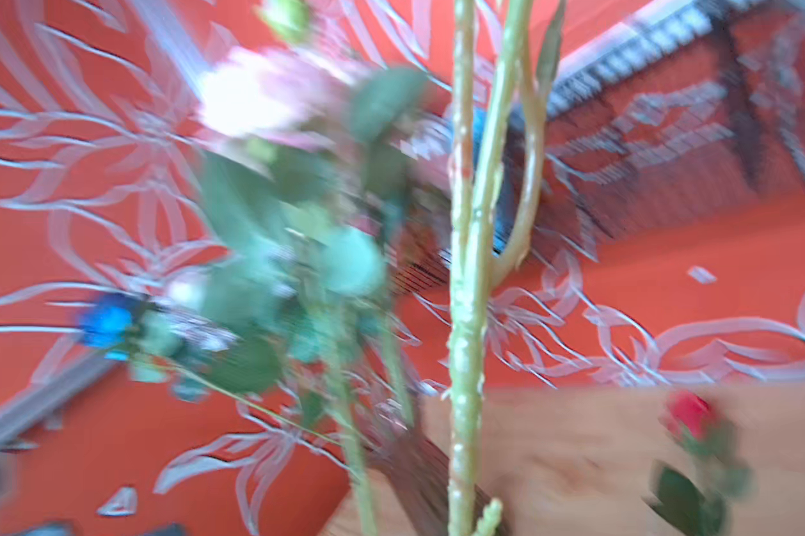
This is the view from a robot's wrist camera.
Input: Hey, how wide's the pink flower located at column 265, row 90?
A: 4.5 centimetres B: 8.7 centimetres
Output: A: 4.5 centimetres
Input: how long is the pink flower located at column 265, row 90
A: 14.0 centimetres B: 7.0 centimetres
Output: B: 7.0 centimetres
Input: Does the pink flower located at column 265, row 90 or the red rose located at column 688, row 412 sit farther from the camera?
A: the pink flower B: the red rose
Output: B: the red rose
